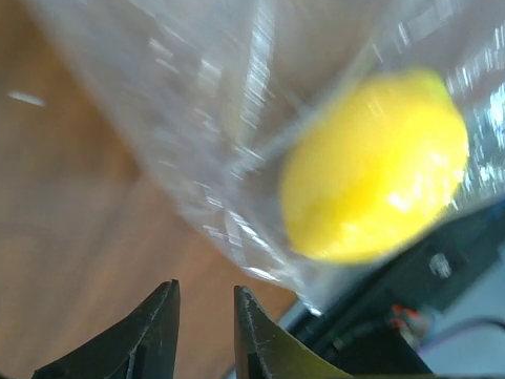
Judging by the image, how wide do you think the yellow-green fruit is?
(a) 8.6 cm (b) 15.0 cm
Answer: a
